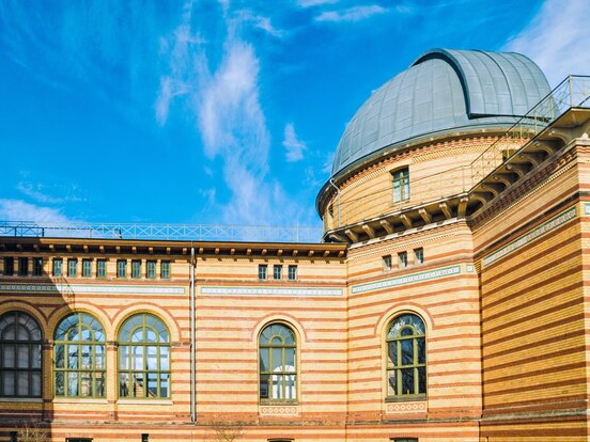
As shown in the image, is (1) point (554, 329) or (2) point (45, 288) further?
(2) point (45, 288)

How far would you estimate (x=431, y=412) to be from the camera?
3569cm

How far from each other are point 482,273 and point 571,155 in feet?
29.4

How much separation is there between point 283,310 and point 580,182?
17.6 m

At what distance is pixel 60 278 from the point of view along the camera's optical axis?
39246mm

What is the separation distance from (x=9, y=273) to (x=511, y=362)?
76.5ft

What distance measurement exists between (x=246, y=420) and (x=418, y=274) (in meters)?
10.7

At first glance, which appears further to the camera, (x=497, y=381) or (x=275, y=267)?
(x=275, y=267)

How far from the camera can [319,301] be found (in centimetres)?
4065

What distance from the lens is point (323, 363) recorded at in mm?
39962

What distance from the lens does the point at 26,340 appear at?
127 feet

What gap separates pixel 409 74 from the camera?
43875mm

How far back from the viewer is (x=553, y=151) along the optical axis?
94.4ft

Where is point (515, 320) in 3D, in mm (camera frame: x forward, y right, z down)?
(31487, 8483, 3841)

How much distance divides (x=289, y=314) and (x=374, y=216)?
21.1 feet

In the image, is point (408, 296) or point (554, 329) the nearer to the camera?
point (554, 329)

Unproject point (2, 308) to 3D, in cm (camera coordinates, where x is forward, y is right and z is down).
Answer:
(3854, -1371, 408)

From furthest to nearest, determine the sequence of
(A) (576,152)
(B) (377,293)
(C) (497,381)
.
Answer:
(B) (377,293) → (C) (497,381) → (A) (576,152)

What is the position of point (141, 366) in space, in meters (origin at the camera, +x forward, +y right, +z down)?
(39.10, -7.30, 6.95)

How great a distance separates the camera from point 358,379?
39078 mm

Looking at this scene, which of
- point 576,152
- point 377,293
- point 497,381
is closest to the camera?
point 576,152

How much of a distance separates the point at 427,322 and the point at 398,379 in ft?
10.3

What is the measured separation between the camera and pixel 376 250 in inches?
1557
